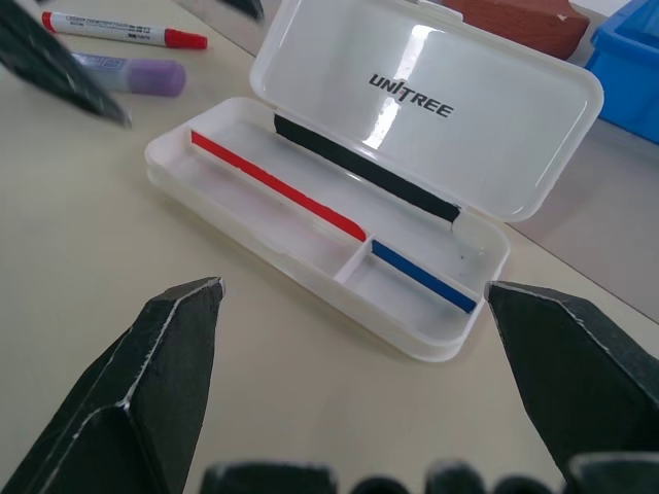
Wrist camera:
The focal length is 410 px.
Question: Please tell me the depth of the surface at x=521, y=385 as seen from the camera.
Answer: 86 mm from the camera.

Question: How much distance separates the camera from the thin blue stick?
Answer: Its depth is about 208 mm.

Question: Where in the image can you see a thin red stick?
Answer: x=272, y=185

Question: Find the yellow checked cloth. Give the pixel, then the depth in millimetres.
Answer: I'd need a view that shows the yellow checked cloth, and this one doesn't.

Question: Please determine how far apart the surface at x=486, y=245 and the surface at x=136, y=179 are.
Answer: Estimated: 204 mm.

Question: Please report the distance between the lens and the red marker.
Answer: 326 mm, roughly.

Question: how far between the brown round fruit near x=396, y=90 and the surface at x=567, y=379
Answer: No brown round fruit in view, so I can't say.

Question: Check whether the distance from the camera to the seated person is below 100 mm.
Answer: I don't see the seated person anywhere in the frame.

